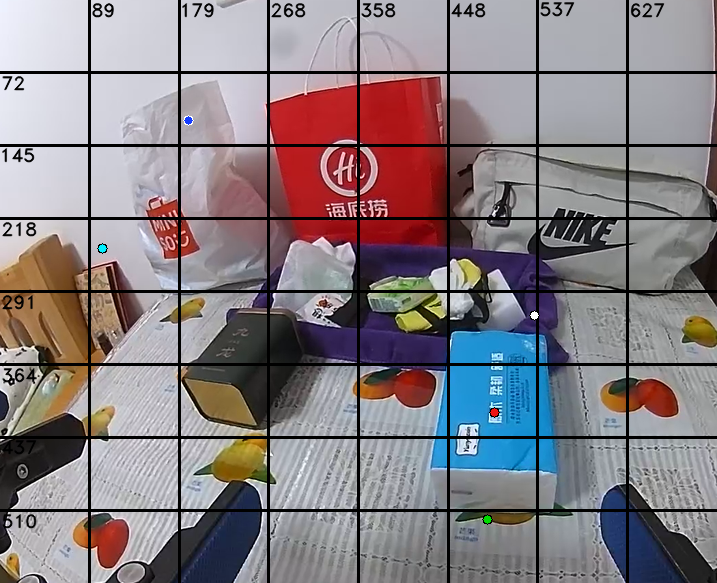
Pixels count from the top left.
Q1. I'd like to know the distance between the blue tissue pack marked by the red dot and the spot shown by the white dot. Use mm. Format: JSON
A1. {"estimate_mm": 171}

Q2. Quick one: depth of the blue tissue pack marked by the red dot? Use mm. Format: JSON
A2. {"estimate_mm": 282}

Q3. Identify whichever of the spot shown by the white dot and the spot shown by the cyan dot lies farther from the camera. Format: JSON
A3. {"estimate": "spot shown by the cyan dot"}

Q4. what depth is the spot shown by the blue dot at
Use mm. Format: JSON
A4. {"estimate_mm": 530}

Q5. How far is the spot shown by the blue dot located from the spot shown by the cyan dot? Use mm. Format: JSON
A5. {"estimate_mm": 580}

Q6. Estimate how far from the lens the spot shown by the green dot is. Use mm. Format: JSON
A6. {"estimate_mm": 264}

